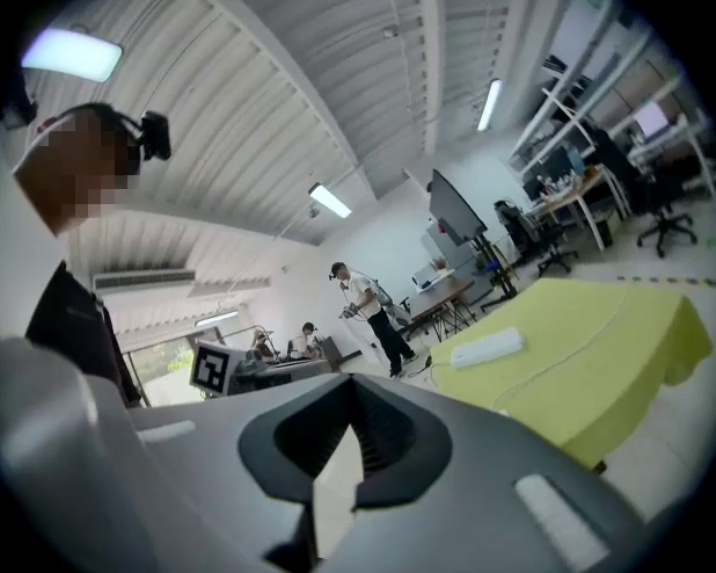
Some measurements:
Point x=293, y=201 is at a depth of 8.0 feet.
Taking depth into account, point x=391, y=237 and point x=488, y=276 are 6.5 feet apart.
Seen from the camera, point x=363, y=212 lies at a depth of 11.9 feet.
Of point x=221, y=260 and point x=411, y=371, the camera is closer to point x=411, y=371.
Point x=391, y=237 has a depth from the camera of 11.4 feet.
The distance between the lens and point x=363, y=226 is 11.9 feet.
